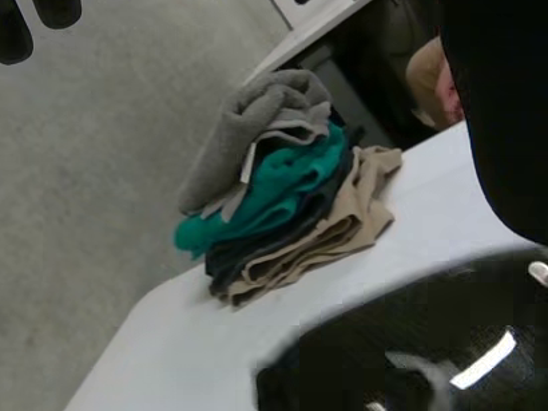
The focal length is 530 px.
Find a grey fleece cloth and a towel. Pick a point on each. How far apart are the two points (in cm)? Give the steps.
Grey fleece cloth: at (271, 94), depth: about 61.3 cm
Towel: at (289, 172), depth: about 57.7 cm
Offset in the image plane: about 9.2 cm
Depth offset = 61.3 - 57.7 = 3.6 cm
Total distance = sqrt(offset in the image plane^2 + depth offset^2) = sqrt(9.2^2 + 3.6^2) = 9.9 cm
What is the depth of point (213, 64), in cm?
175.9
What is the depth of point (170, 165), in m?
1.284
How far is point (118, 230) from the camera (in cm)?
103.6
